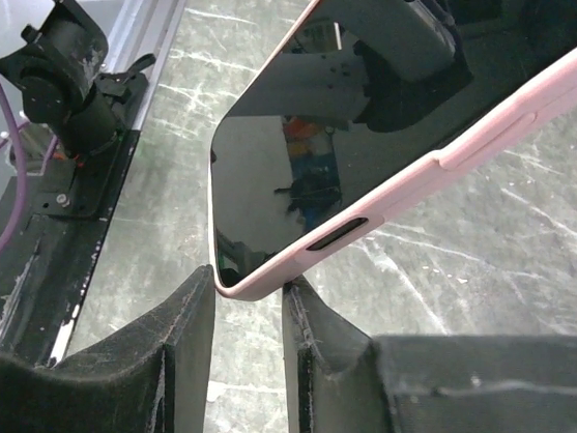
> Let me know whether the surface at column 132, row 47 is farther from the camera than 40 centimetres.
Yes
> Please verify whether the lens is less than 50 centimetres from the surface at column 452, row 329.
Yes
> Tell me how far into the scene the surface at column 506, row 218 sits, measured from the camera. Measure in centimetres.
39.9 centimetres
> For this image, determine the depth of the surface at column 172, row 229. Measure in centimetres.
42.1 centimetres
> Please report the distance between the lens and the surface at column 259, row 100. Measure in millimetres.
148 millimetres
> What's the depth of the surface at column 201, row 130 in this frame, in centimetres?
48.5 centimetres
